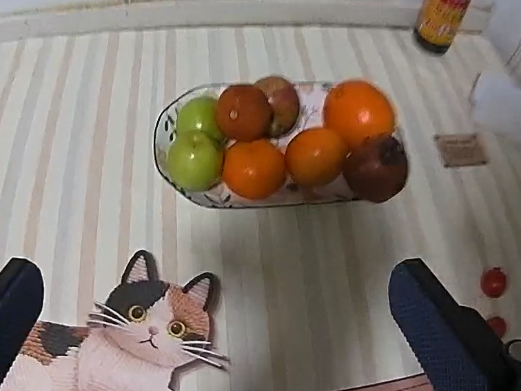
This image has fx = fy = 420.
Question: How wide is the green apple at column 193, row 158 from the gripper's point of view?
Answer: Somewhere near 51 mm.

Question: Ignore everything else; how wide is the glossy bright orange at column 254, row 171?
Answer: About 60 mm.

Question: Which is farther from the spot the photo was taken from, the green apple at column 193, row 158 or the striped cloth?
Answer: I'd go with the striped cloth.

